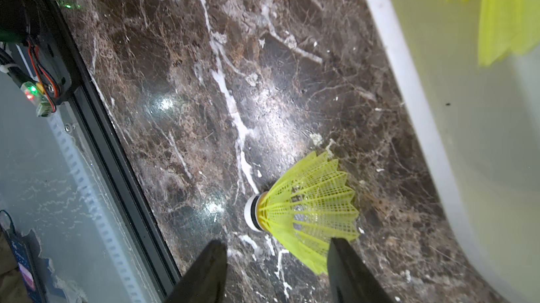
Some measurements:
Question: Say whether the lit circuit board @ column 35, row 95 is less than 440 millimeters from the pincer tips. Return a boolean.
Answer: true

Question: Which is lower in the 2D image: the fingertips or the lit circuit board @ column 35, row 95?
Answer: the fingertips

